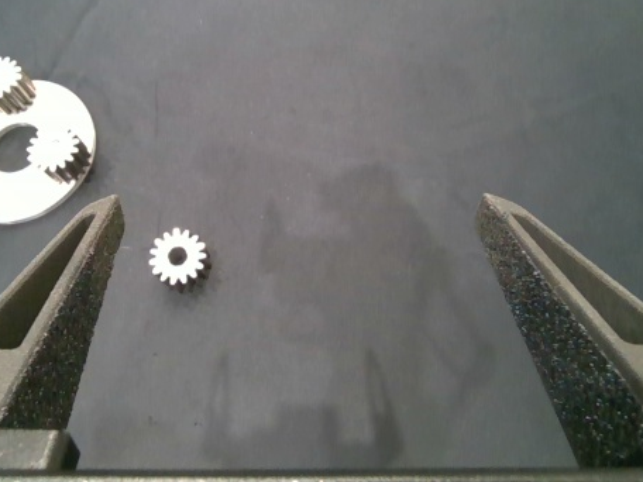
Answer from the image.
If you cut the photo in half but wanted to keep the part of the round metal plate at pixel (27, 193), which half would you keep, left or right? left
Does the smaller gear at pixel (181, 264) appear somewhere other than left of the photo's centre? no
